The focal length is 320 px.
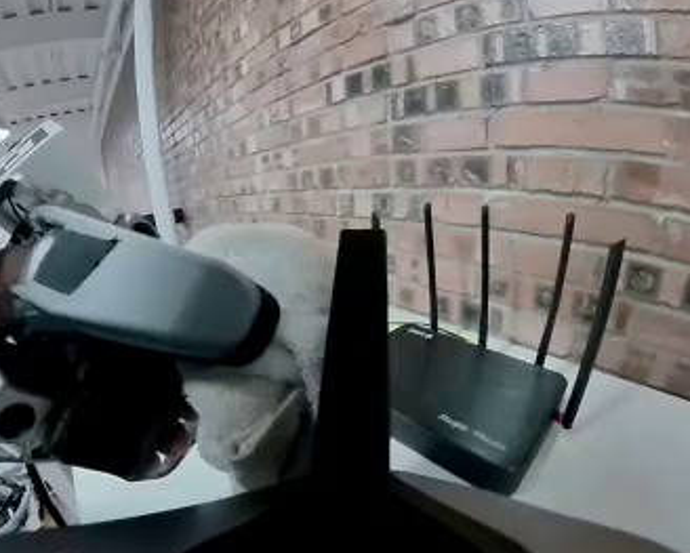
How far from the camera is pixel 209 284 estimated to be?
0.078 m

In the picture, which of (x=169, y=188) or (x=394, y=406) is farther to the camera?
(x=169, y=188)

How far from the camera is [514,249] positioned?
0.452 metres

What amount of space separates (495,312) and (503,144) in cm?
26.7

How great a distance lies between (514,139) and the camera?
412 millimetres

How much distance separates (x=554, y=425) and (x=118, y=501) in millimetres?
491

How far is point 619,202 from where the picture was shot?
1.067 feet

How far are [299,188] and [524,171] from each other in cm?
55.8

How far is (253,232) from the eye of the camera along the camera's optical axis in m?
0.113

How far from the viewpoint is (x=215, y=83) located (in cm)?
104.7

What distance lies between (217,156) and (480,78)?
1.012m

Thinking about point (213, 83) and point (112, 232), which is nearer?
point (112, 232)

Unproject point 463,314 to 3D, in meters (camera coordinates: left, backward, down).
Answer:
(-0.213, -0.545, 0.066)

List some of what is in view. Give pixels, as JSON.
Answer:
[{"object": "brick wall", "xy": [646, 38]}]

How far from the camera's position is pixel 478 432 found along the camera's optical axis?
257 millimetres

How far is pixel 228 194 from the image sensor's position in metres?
1.163

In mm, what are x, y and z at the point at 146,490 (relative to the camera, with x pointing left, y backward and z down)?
(217, -265, 220)

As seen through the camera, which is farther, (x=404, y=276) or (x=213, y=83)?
(x=213, y=83)
